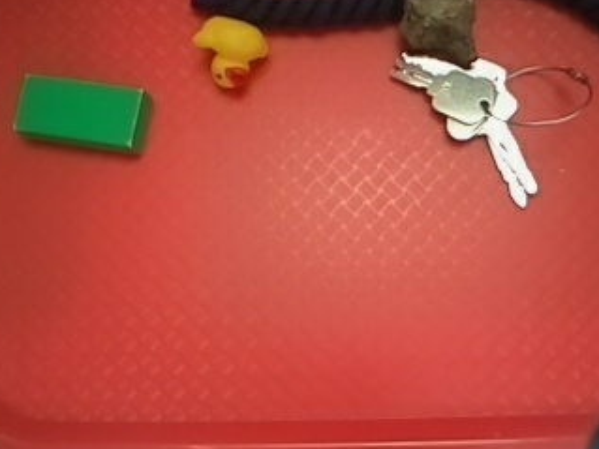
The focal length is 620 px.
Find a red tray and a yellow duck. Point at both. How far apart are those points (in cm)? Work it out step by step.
Red tray: at (355, 367), depth ≈ 28.9 cm
Yellow duck: at (230, 49), depth ≈ 27.9 cm
Offset across the image ≈ 15.6 cm
Depth offset = 28.9 − 27.9 = 1.0 cm
Distance = √(offset across the image² + depth offset²) = √(15.6² + 1.0²) = 15.6 cm
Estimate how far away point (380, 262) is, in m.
0.294
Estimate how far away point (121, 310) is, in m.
0.290
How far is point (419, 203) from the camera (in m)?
0.297
